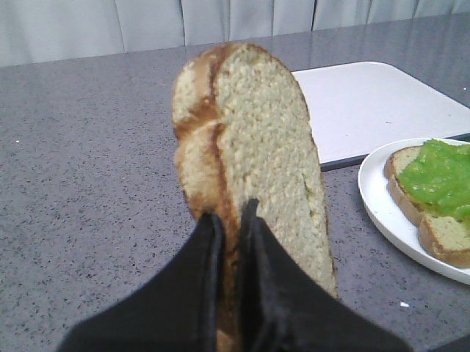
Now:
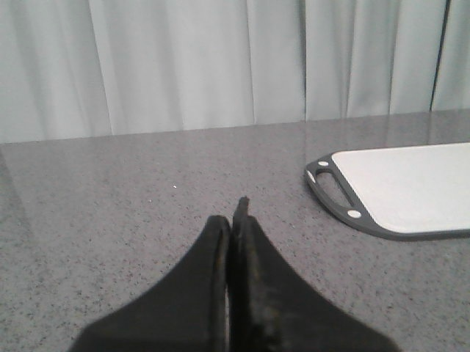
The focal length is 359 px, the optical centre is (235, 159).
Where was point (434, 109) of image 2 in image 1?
[315, 29]
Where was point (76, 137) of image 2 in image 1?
out of view
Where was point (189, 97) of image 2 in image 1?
[34, 20]
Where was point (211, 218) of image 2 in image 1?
on the gripper
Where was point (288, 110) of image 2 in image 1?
[164, 33]
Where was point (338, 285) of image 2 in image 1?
hidden
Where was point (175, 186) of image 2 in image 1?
[18, 140]
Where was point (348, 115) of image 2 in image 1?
[231, 37]
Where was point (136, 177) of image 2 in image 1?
out of view
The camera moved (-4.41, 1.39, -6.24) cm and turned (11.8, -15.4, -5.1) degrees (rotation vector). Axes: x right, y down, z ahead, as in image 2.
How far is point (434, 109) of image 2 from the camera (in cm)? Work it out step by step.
Match in image 1: (315, 29)
Lens distortion: small
Without the rotation = (315, 29) rotated by (-11.8, 15.4, 5.1) degrees = (427, 111)
Shift in x = 427 − 434 = -7 px, too small to triangulate
Estimated depth ≈ 81.2 cm
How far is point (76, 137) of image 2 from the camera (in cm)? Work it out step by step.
Match in image 1: out of view, so can't triangulate
Estimated depth ≈ 79.0 cm
